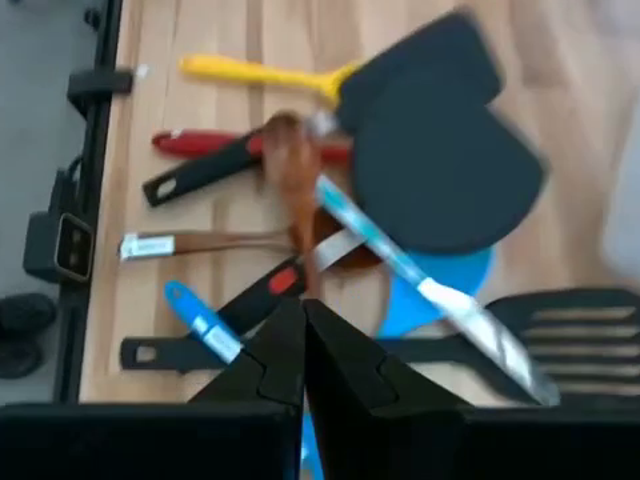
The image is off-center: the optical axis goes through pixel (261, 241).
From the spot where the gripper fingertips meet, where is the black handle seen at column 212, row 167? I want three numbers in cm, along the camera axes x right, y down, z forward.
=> (-4.9, -7.7, 23.4)
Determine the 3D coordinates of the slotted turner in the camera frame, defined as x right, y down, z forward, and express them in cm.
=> (22.3, 6.0, 29.5)
